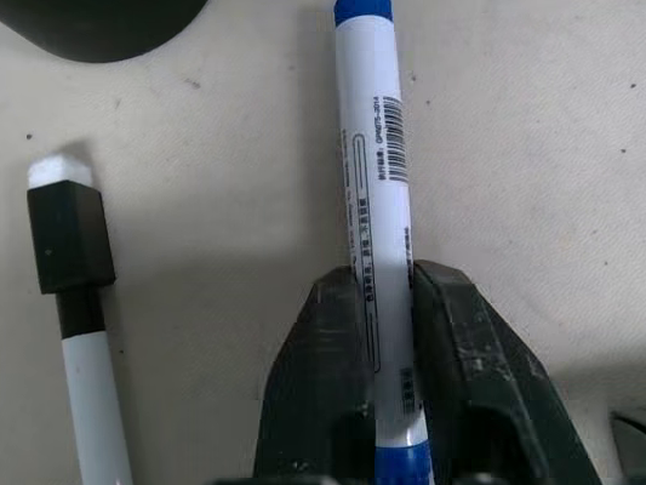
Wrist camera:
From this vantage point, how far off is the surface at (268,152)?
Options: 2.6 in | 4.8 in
4.8 in
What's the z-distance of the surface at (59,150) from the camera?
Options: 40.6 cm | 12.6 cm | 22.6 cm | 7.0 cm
12.6 cm
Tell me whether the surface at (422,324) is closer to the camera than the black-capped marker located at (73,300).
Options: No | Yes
Yes
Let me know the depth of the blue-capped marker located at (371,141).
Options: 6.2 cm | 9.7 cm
9.7 cm
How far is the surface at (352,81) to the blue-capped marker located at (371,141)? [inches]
0.5 in
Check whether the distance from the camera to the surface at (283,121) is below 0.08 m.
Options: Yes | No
No
